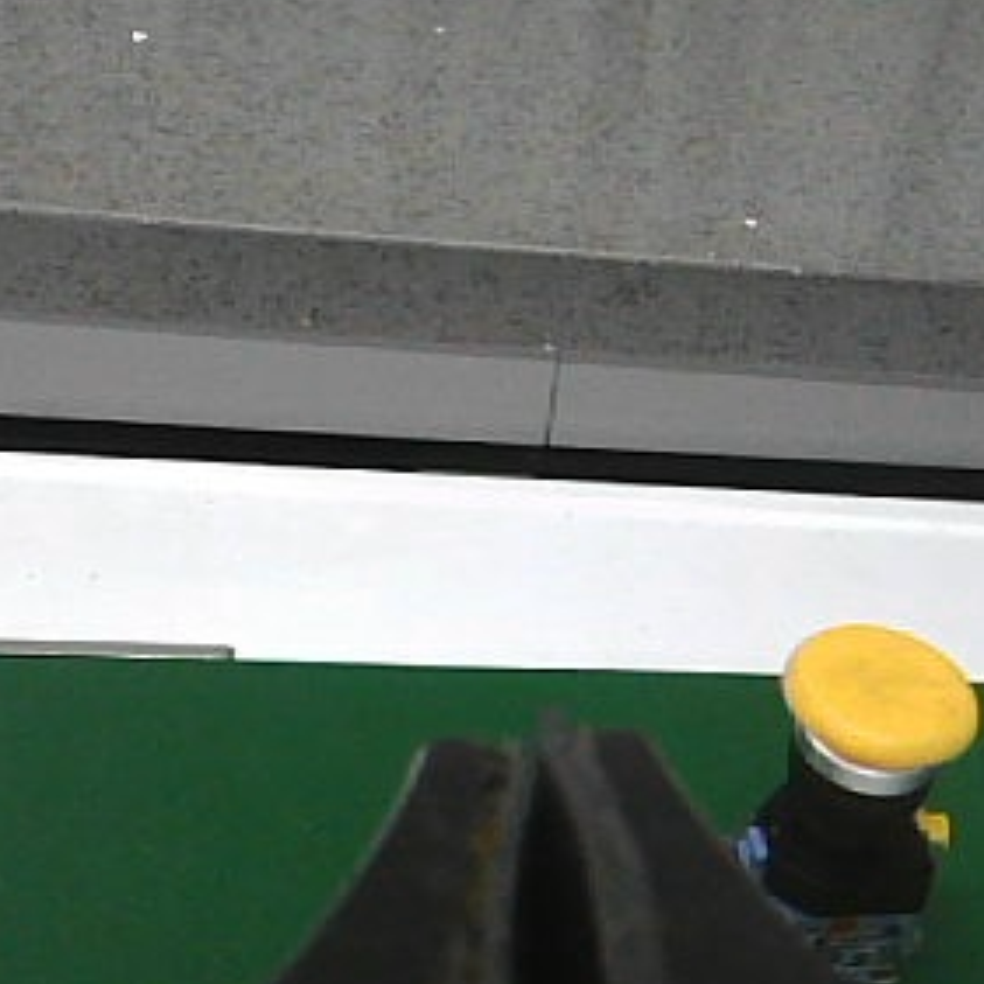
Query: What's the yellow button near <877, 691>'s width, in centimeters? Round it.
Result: 3 cm
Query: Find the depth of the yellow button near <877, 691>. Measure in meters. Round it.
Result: 0.31 m
